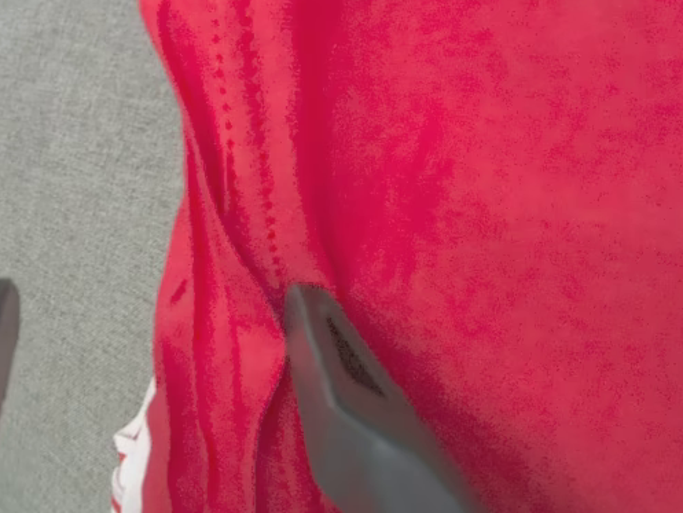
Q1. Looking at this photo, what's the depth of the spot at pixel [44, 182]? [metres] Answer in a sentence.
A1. The camera sees the spot at pixel [44, 182] at a depth of 0.20 metres.

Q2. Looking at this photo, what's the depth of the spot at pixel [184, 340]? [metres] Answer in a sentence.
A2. The camera sees the spot at pixel [184, 340] at a depth of 0.12 metres.

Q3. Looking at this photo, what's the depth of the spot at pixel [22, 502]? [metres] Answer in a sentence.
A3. The camera sees the spot at pixel [22, 502] at a depth of 0.20 metres.

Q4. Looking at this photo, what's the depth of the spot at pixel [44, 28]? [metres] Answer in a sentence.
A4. The camera sees the spot at pixel [44, 28] at a depth of 0.21 metres.

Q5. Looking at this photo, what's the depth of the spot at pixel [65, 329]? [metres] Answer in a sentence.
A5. The camera sees the spot at pixel [65, 329] at a depth of 0.19 metres.

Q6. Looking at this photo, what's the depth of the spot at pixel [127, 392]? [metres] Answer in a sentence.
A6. The camera sees the spot at pixel [127, 392] at a depth of 0.18 metres.

